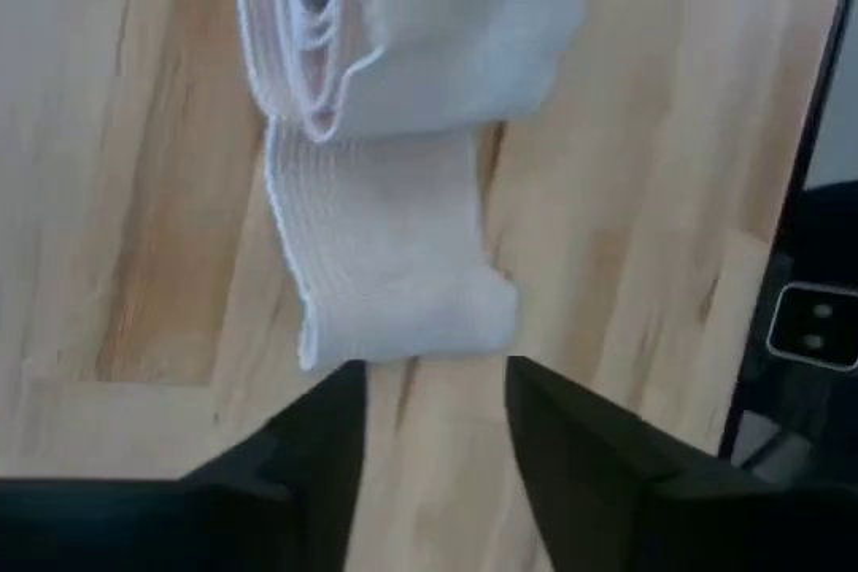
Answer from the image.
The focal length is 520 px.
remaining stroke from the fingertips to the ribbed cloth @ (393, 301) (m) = 0.069
